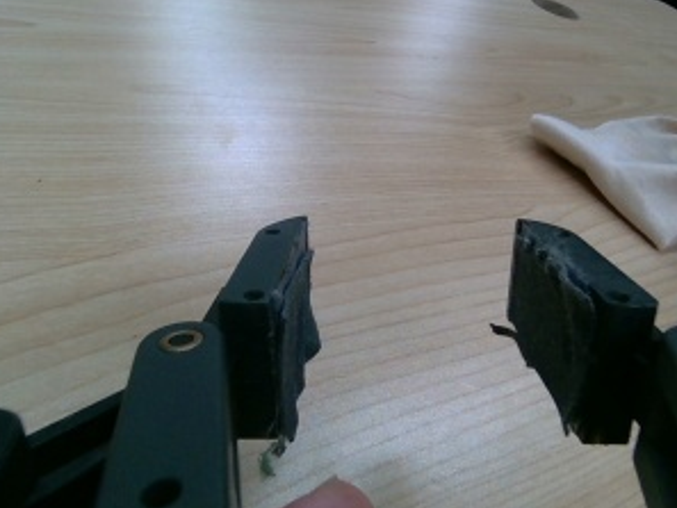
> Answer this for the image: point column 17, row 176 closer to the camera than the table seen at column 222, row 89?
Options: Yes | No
Yes
